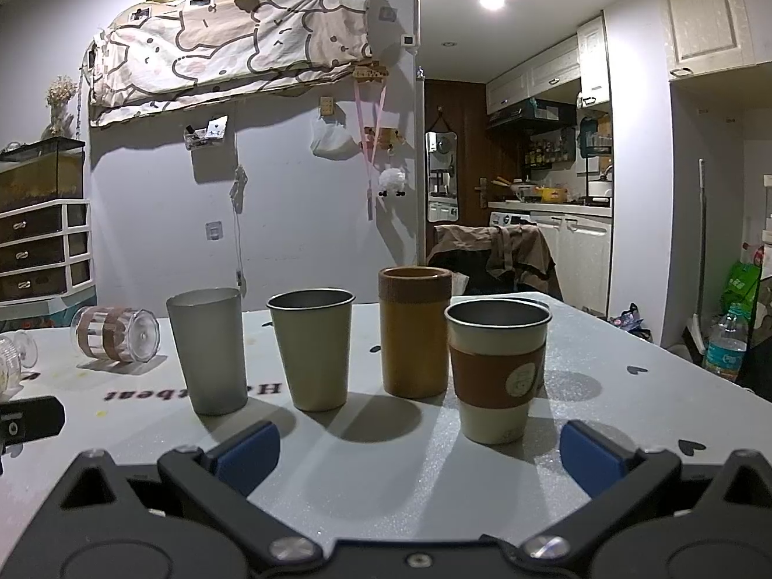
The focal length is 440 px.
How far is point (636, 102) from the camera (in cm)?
159.3
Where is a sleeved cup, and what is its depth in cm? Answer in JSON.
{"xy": [498, 369], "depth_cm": 30.4}
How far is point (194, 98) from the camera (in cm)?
105.4
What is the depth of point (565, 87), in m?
2.288
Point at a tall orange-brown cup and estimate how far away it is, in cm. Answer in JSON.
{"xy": [415, 332], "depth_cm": 40.2}
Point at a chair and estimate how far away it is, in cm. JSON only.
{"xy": [496, 256], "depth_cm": 140.7}
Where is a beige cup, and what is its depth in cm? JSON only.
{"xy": [314, 347], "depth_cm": 36.8}
